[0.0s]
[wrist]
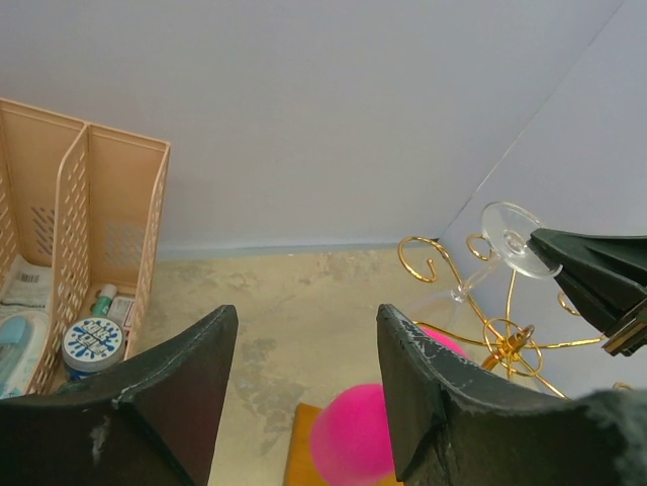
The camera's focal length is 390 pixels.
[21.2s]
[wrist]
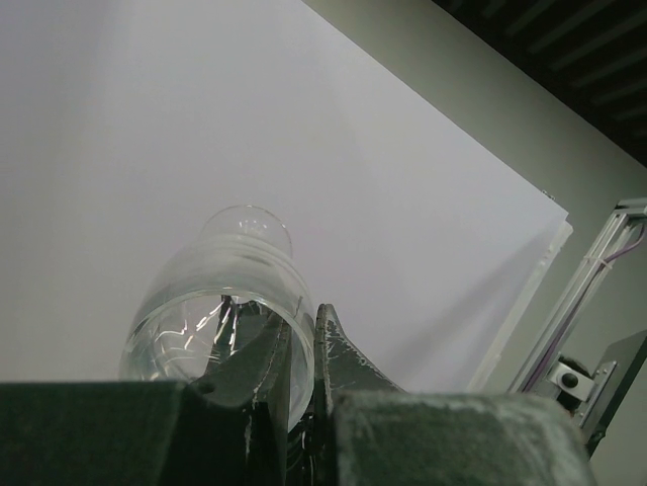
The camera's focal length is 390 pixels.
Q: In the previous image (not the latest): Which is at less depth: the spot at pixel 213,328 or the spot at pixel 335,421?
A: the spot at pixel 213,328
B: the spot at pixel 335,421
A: A: the spot at pixel 213,328
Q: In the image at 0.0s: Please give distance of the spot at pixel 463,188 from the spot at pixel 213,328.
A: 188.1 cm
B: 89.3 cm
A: B: 89.3 cm
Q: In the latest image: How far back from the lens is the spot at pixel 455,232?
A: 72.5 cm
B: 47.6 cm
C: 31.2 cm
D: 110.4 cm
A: A: 72.5 cm
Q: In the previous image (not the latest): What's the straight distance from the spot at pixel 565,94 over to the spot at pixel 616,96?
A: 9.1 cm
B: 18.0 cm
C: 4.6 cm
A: A: 9.1 cm
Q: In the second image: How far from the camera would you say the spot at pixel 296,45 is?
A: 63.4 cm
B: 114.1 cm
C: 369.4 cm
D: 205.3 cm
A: A: 63.4 cm
